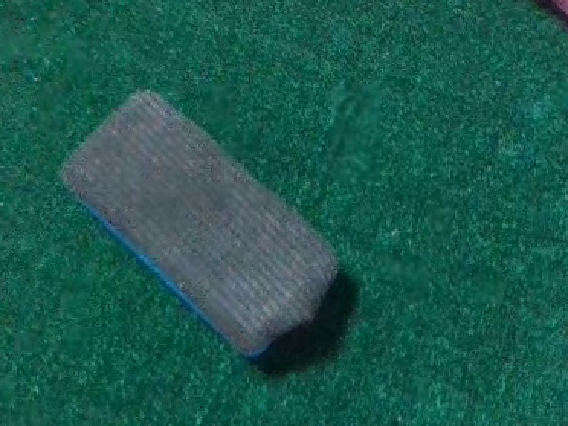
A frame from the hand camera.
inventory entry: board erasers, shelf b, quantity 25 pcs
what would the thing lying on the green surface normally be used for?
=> probably wiping or erasing a board
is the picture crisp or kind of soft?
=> kind of soft and grainy
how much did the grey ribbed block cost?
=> i can't tell its price from a photo.
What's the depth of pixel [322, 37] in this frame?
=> Around 43.1 centimeters
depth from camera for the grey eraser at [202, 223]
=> Around 36.8 centimeters
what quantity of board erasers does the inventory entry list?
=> it lists 25 pcs.
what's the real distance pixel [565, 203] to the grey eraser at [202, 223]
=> Around 15.9 centimeters
